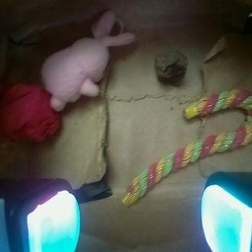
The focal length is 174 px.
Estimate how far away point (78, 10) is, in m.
0.163
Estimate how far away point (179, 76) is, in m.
0.169
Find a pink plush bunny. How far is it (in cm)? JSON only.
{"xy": [76, 65], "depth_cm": 15.1}
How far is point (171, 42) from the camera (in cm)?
18.8
